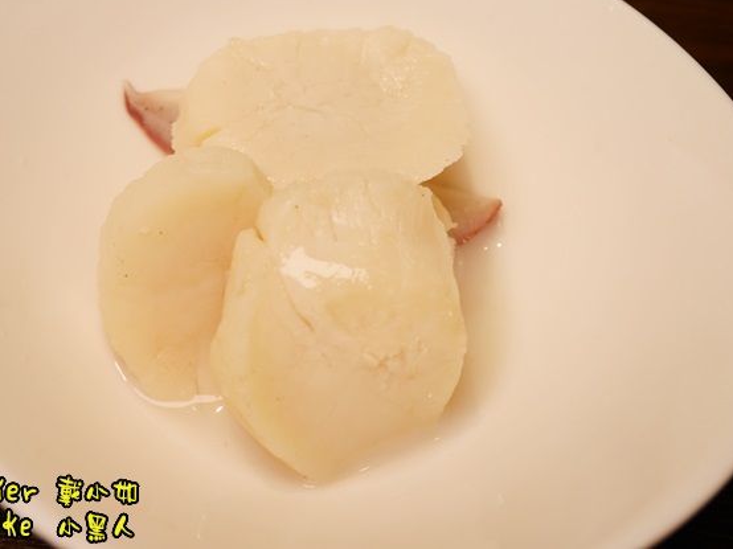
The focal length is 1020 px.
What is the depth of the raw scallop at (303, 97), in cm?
19.6
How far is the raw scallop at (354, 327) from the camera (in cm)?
17.6
